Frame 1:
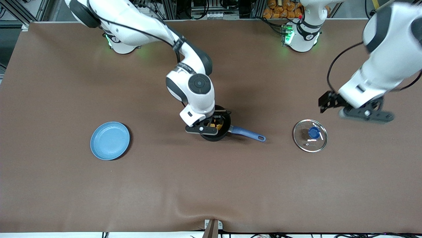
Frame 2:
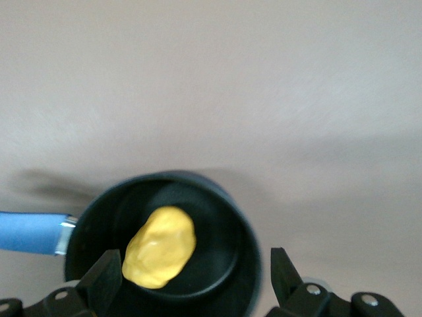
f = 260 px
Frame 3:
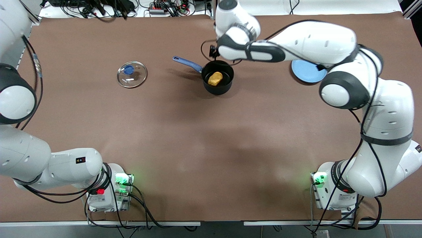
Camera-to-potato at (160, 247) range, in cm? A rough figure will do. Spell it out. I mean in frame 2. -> Twenty-three centimetres.
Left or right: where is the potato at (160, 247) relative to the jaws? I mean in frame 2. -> Left.
